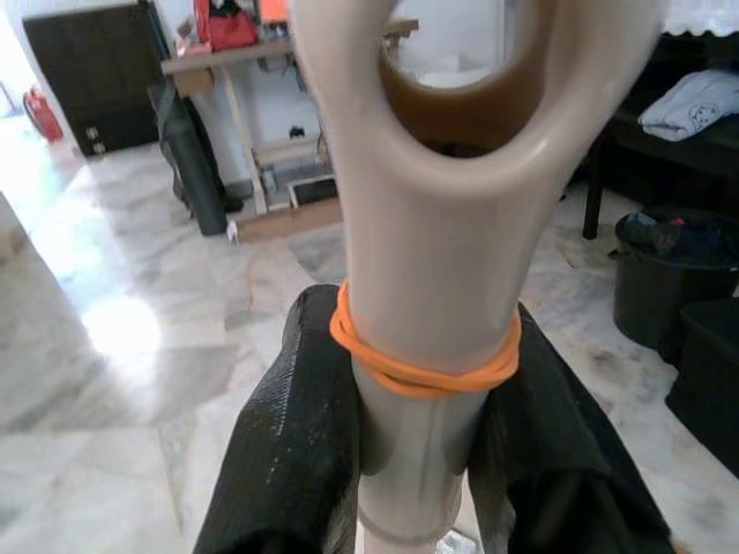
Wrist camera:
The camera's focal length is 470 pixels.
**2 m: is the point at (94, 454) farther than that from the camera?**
No

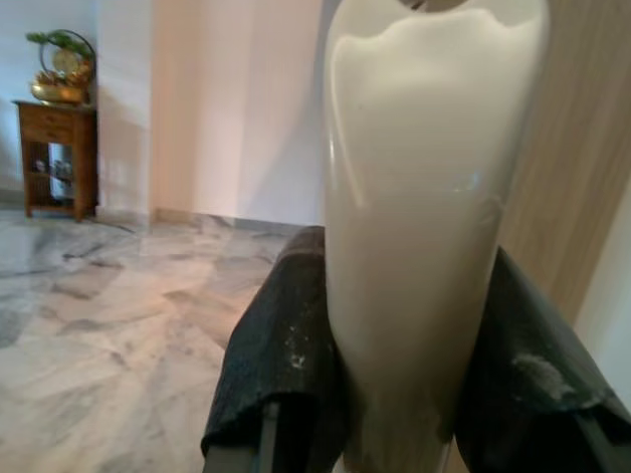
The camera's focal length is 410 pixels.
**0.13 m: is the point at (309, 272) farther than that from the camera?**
No

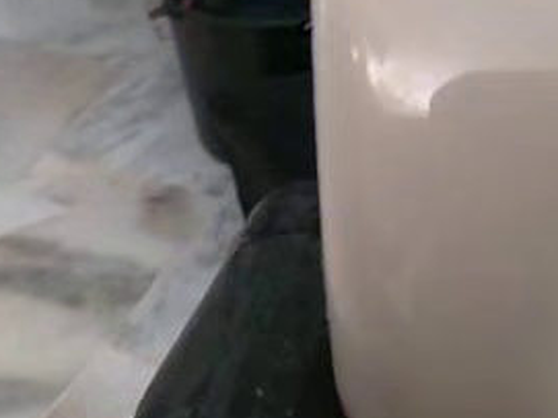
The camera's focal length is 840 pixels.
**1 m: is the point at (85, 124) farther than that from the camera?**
Yes

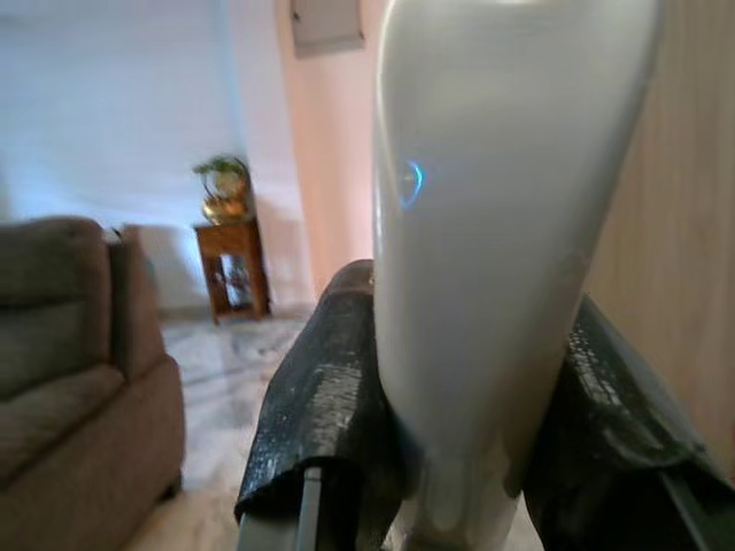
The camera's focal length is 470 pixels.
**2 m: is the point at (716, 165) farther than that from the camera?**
No

